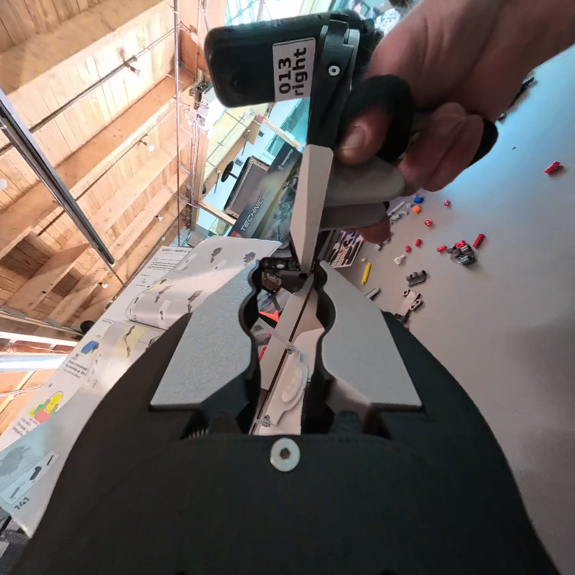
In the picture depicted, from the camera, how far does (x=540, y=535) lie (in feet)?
0.407

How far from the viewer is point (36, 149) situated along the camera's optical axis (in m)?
2.168

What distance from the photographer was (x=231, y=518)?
0.041 m

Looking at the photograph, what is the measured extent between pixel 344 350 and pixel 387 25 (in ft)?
5.573

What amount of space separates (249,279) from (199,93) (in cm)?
528.9

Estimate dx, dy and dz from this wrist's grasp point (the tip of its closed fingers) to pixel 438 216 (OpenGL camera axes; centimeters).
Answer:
(20.7, 8.2, -17.9)

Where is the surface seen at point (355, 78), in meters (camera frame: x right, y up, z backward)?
(0.045, 0.136, -0.157)

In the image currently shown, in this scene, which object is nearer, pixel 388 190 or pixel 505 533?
pixel 505 533

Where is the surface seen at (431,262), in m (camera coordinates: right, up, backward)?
(0.178, 0.031, -0.297)

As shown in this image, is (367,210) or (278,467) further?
(367,210)

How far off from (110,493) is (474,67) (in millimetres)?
232

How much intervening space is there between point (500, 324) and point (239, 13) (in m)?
6.093

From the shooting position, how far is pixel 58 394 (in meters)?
0.395

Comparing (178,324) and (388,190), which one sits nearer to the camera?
(178,324)

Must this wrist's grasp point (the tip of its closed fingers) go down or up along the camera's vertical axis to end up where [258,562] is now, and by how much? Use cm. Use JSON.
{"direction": "down", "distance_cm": 5.8}

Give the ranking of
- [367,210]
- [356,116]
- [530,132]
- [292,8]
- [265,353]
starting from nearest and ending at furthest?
[356,116] → [367,210] → [530,132] → [265,353] → [292,8]

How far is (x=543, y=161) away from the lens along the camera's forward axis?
235 mm

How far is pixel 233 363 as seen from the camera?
0.073 metres

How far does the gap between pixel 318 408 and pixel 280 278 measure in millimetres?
538

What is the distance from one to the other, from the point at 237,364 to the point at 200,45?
5.523m

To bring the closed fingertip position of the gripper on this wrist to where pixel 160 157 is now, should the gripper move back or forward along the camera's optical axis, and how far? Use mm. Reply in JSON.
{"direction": "forward", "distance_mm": 4765}

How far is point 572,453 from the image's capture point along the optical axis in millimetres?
129

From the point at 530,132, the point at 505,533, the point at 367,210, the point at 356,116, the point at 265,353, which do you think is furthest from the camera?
the point at 265,353

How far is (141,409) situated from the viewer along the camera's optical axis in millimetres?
61

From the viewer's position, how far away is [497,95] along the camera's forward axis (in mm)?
145

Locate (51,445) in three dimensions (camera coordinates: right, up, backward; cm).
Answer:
(-31.6, -21.1, -32.3)

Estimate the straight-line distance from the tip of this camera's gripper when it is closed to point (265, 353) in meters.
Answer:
0.590
